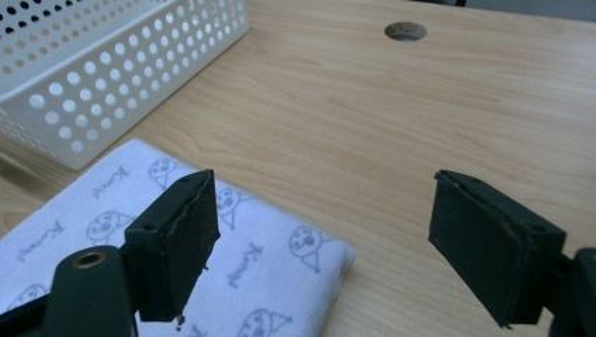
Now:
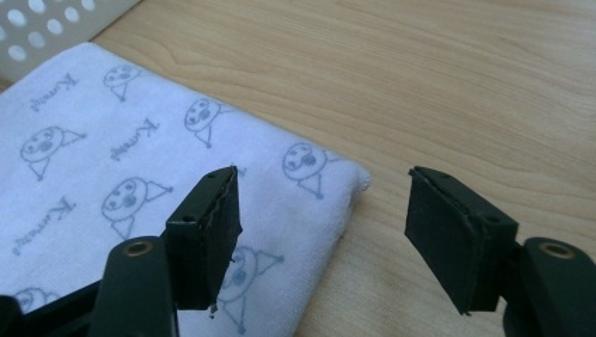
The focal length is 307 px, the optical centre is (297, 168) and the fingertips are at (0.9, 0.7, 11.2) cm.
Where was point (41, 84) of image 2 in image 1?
[101, 176]
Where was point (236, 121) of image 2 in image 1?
[253, 208]
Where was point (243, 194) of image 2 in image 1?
[260, 268]
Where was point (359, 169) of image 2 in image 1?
[346, 247]
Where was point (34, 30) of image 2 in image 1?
[91, 127]
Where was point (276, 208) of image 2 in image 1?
[285, 280]
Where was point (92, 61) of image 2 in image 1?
[139, 155]
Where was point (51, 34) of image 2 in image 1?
[103, 129]
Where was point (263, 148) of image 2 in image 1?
[274, 230]
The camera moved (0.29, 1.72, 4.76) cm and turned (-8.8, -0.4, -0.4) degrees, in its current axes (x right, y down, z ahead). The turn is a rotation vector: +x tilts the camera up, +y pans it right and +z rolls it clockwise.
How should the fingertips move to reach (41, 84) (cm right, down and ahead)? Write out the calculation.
Same point in image 1: (101, 176)
Lens distortion: small
With the camera's turn undone = (101, 176) rotated by (8.8, 0.4, 0.4) degrees = (103, 127)
Parallax in x = 103 - 41 = 62 px
Pixels from centre = 103 - 297 = -194 px
Depth = (focal length × move right - pixels from centre × move ahead) / parallax = (307 × 0.29 - (-194) × 4.76) / 62 = (89.03 - (-923.44)) / 62 = 1012.47 / 62 = 16.3 cm
Right of the camera ≈ -13.8 cm
Down from the camera ≈ -4.5 cm
From the fingertips = (right, down, depth) - fingertips = (-13.8, -4.5, 16.3) - (0.9, 0.7, 11.2) = (-14.7, -5.2, 5.1) cm
If I closed now, would that point be between the fingertips? no
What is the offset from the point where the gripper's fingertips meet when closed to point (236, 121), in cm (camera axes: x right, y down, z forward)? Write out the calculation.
Same point in image 1: (253, 208)
Lens distortion: small
With the camera's turn undone = (253, 208) rotated by (8.8, 0.4, 0.4) degrees = (255, 160)
Parallax in y = 160 - 121 = 39 px
Pixels from centre = 160 - 168 = -8 px
Depth = (focal length × move down - pixels from centre × move ahead) / parallax = (307 × 1.72 - (-8) × 4.76) / 39 = (528.04 - (-38.08)) / 39 = 566.12 / 39 = 14.5 cm
Right of the camera = (x - centre x) × depth / focal length = (236 - 297) × 14.5 / 307 = -2.9 cm
Down from the camera = (y - centre y) × depth / focal length = (121 - 168) × 14.5 / 307 = -2.2 cm
From the fingertips = (right, down, depth) - fingertips = (-2.9, -2.2, 14.5) - (0.9, 0.7, 11.2) = (-3.8, -2.9, 3.3) cm
If I closed now, would that point be between the fingertips? no
